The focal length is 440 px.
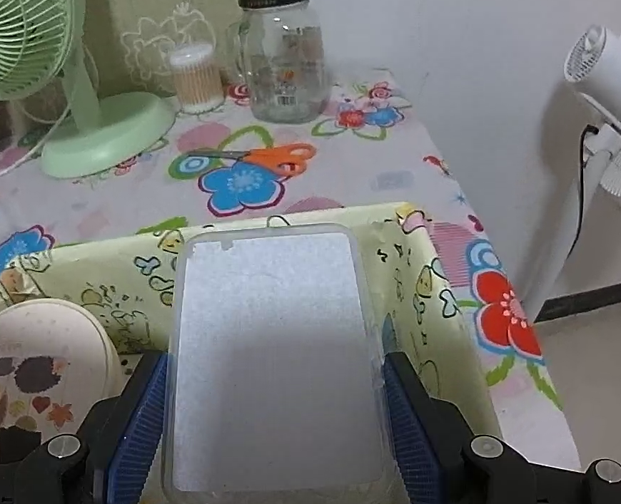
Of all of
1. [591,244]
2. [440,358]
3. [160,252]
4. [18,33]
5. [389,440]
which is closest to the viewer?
[389,440]

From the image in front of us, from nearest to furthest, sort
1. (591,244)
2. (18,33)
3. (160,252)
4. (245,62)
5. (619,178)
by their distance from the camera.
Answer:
(160,252) < (18,33) < (245,62) < (619,178) < (591,244)

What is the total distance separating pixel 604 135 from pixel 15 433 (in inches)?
25.40

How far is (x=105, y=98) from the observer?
539mm

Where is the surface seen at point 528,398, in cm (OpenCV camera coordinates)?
(12.1, 8.0, 21.2)

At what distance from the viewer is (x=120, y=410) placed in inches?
3.33

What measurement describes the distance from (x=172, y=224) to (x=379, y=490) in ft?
0.957

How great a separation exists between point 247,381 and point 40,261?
13.3cm

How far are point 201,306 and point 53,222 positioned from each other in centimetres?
32.9

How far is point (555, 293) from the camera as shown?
3.350ft

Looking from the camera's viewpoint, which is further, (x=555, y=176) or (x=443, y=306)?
(x=555, y=176)

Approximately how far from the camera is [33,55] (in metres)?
0.302

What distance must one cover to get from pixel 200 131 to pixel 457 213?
0.929ft

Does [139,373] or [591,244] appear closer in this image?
[139,373]

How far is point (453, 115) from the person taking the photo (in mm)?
615

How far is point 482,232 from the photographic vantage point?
0.310m

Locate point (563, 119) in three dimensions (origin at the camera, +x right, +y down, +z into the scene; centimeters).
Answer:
(43.0, -22.0, 63.0)

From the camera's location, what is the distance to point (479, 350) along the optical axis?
0.780 feet

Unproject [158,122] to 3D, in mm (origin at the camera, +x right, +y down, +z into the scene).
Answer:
(-170, -147, 458)

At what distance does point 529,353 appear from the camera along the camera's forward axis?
23.2 cm

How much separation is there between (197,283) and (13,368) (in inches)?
3.05

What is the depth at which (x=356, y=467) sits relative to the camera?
9.3 centimetres

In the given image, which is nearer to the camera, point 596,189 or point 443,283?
point 443,283
